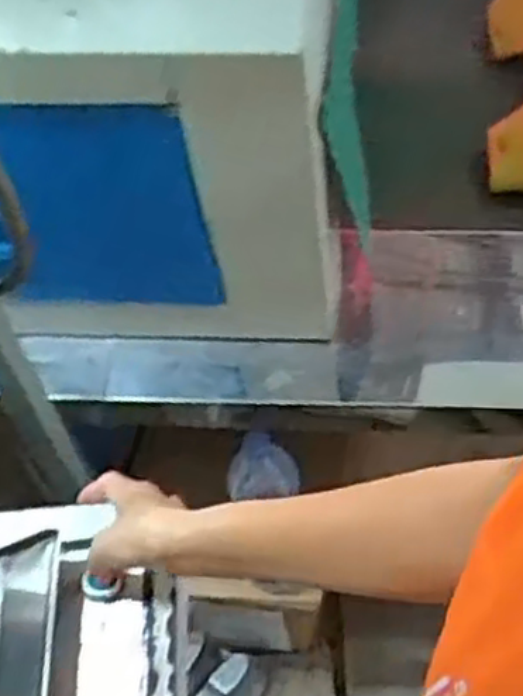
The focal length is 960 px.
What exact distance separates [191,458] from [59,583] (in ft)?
1.55

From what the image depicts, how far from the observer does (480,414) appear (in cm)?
92.7

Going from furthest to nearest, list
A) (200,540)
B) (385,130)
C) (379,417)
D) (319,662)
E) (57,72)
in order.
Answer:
(319,662) → (385,130) → (379,417) → (57,72) → (200,540)

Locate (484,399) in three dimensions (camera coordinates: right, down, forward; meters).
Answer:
(0.218, 0.050, 0.919)

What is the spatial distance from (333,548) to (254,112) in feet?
1.17

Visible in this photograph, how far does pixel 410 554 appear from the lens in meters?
0.56

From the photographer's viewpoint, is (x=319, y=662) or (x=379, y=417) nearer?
(x=379, y=417)

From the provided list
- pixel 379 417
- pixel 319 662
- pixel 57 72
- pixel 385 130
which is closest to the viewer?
pixel 57 72

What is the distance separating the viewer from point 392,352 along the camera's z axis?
3.117 ft

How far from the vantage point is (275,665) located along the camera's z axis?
1436 mm

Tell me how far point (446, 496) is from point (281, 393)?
396mm

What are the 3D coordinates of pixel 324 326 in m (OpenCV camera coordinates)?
(0.064, -0.022, 0.960)

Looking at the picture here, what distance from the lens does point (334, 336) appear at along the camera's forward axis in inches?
37.81

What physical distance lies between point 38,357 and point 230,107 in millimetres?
372

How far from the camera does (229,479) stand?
3.911 feet

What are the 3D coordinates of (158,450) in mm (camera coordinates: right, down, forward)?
(-125, 126, 1182)

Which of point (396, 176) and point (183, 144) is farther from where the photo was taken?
point (396, 176)

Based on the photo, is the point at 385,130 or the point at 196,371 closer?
the point at 196,371

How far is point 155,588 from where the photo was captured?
69.8 centimetres

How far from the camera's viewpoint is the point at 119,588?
2.271 feet

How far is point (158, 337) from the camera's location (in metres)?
0.98

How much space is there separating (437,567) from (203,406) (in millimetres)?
429

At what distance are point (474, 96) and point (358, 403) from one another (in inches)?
19.06
